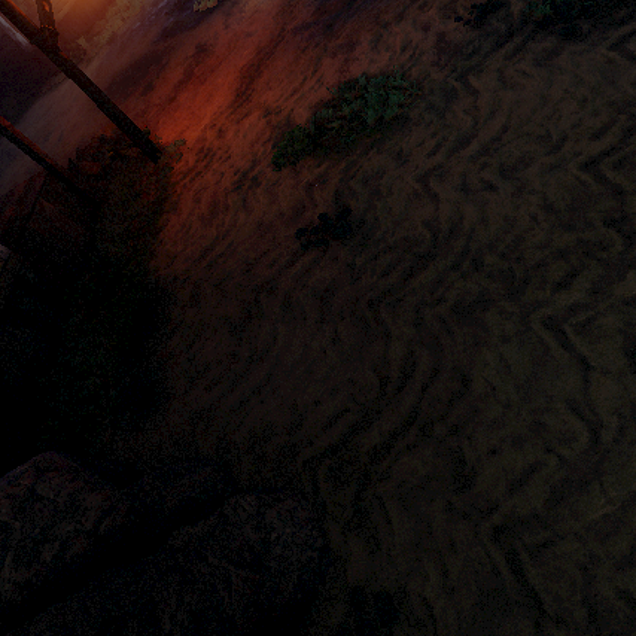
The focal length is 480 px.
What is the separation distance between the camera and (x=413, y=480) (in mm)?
3181

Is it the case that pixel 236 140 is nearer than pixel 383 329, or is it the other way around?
pixel 383 329

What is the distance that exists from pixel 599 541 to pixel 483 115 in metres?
3.71

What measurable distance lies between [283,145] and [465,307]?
11.3 feet

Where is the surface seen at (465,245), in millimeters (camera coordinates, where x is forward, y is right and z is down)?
(3908, 1209, -607)

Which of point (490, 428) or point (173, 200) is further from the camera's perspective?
point (173, 200)

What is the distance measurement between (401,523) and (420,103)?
165 inches

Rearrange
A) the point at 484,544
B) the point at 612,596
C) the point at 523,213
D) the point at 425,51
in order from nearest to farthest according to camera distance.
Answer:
the point at 612,596, the point at 484,544, the point at 523,213, the point at 425,51

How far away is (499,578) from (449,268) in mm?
2196

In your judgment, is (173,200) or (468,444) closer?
(468,444)

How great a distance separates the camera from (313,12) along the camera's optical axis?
771 centimetres

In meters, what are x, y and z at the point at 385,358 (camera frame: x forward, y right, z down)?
(3.77, 0.53, 0.31)

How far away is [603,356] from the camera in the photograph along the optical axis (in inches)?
117

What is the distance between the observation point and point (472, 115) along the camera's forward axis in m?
4.64

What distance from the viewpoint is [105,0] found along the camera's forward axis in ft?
54.1

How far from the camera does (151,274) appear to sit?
20.1 ft

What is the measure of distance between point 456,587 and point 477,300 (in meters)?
1.92

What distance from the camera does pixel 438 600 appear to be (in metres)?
2.77

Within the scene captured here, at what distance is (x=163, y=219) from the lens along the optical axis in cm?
668

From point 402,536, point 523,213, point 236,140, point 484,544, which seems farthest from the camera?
point 236,140

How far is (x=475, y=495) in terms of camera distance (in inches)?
116

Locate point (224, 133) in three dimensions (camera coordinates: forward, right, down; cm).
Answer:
(715, -143, -282)

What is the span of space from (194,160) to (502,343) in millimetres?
5565
